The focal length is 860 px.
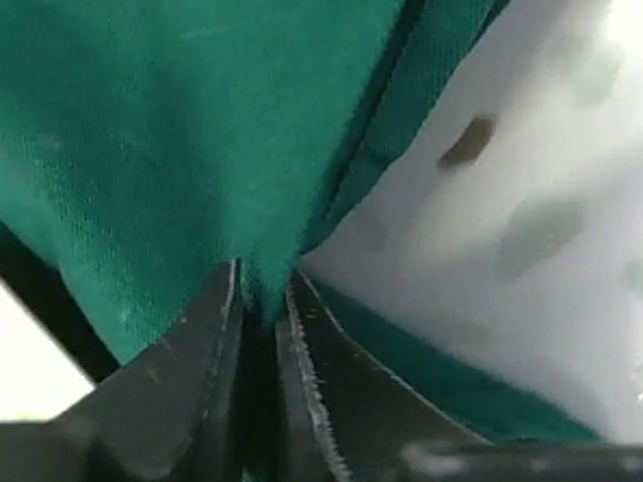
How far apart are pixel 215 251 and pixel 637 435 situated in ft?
0.293

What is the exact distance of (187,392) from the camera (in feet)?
0.313

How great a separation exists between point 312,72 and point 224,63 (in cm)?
2.2

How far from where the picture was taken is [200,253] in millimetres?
173

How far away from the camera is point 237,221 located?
0.565 ft

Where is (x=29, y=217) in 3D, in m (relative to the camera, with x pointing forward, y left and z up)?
(0.182, 0.064, 0.005)

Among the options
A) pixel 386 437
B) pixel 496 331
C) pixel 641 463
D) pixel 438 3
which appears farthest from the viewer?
pixel 496 331

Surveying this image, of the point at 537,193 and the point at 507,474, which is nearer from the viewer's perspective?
the point at 507,474

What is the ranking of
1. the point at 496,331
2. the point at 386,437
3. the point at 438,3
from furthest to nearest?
the point at 496,331, the point at 438,3, the point at 386,437

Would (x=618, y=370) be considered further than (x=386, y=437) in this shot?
Yes

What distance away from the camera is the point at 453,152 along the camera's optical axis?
0.562 feet

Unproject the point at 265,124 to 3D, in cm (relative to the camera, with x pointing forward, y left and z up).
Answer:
(17.1, 1.2, 2.4)

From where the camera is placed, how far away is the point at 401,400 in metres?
0.089

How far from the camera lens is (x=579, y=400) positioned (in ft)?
0.568

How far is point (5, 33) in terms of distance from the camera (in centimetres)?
19.7

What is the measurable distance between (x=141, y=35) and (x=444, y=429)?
0.434 ft

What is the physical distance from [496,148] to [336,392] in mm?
83

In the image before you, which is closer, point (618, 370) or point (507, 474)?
point (507, 474)

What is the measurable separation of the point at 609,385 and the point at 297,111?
0.264ft

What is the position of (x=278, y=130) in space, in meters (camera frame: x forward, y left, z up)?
(0.170, 0.009, 0.022)

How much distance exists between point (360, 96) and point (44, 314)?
0.089 metres

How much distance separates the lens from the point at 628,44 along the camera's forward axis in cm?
15.1

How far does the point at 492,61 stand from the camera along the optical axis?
16.3 cm
